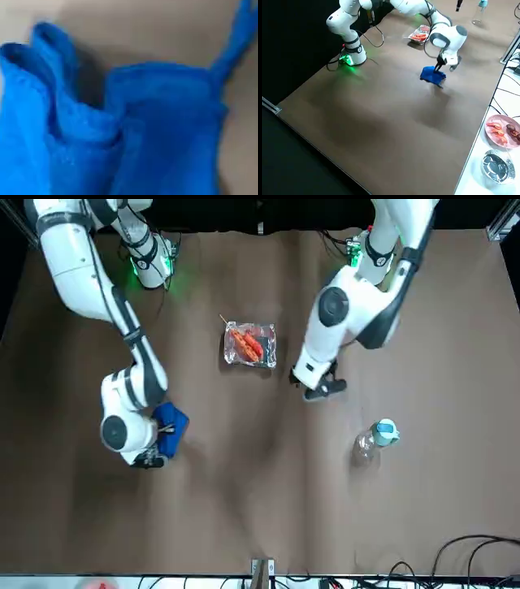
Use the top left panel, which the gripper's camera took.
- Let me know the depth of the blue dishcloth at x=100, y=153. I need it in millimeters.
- roughly 121 mm
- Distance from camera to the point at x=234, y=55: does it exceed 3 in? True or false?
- true
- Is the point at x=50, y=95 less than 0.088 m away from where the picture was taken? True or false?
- false
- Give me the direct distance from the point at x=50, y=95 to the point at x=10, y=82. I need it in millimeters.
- roughly 19 mm
